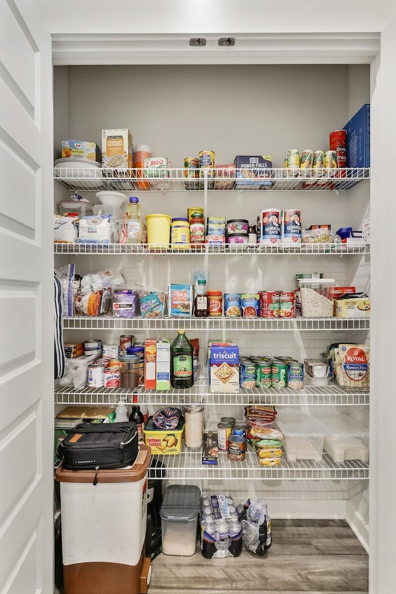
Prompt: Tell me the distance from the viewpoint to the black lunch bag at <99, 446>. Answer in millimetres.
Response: 1597 millimetres

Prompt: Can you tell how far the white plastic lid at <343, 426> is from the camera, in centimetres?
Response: 203.8 centimetres

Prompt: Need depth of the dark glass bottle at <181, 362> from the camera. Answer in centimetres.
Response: 194.6 centimetres

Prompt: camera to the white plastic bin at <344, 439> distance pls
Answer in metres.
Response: 1.972 metres

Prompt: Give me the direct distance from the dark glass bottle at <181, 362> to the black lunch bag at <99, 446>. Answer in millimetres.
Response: 554 millimetres

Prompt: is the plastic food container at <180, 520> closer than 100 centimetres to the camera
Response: no

